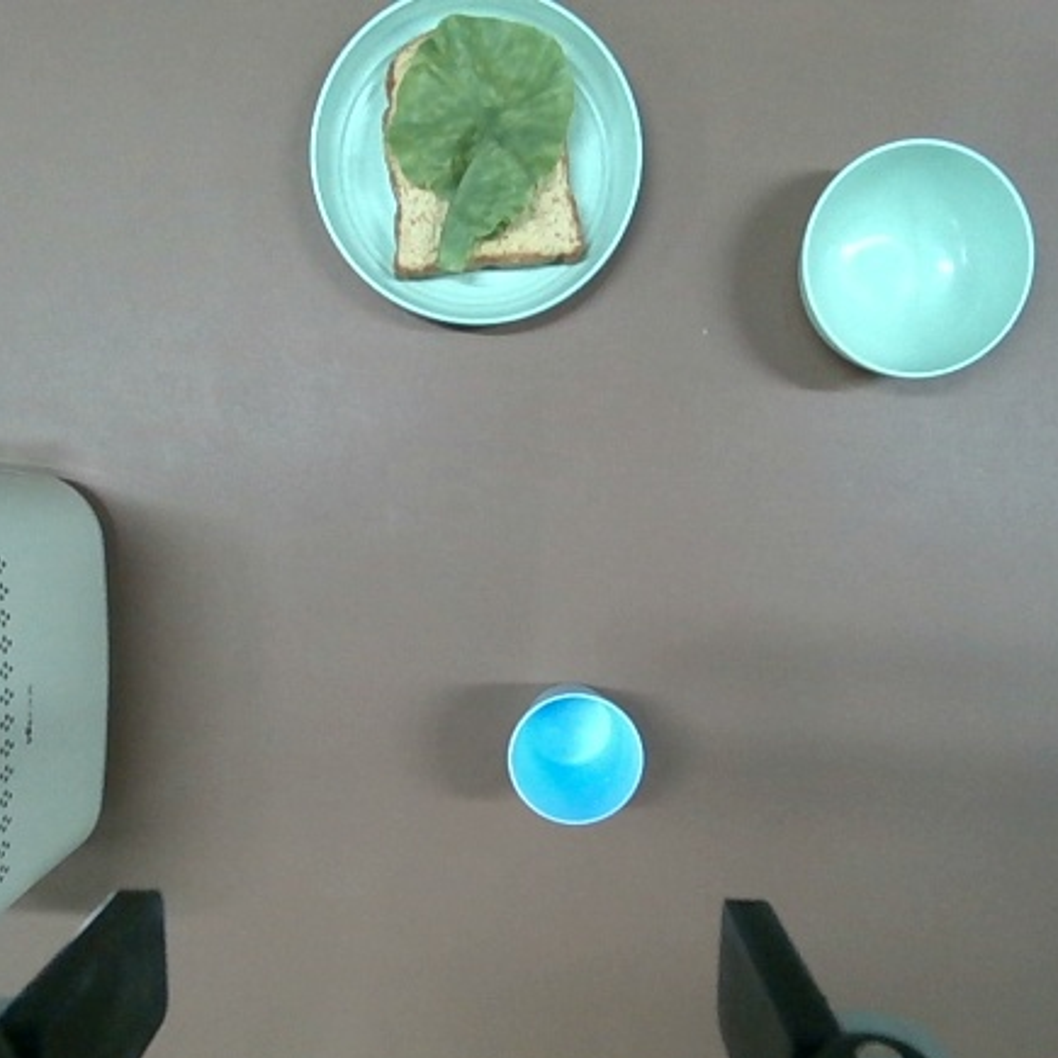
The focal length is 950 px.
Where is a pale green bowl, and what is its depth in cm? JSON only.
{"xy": [920, 249], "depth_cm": 57.8}
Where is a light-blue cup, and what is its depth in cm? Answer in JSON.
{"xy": [575, 752], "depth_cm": 60.9}
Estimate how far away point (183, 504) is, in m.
0.607
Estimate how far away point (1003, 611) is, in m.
0.618
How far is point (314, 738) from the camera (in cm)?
62.3
